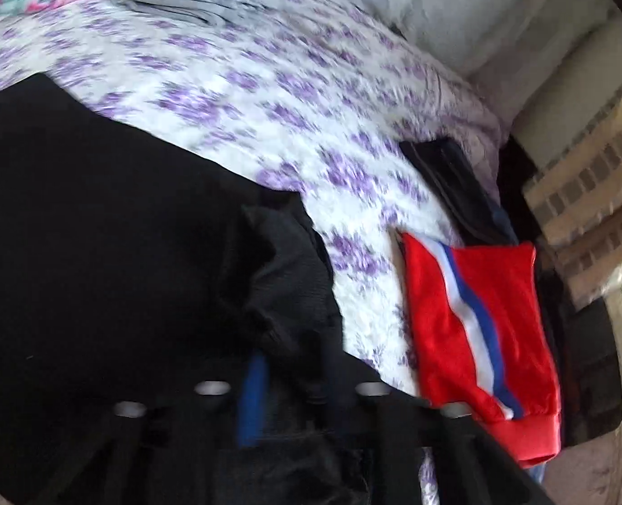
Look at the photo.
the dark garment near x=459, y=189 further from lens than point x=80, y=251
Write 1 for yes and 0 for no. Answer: 1
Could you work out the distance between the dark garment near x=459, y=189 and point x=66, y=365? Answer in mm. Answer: 411
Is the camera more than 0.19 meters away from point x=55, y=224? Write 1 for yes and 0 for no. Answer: 0
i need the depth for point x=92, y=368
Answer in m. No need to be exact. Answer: 0.08
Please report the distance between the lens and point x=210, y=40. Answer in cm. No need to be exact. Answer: 29
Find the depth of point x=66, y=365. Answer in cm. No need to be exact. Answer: 7
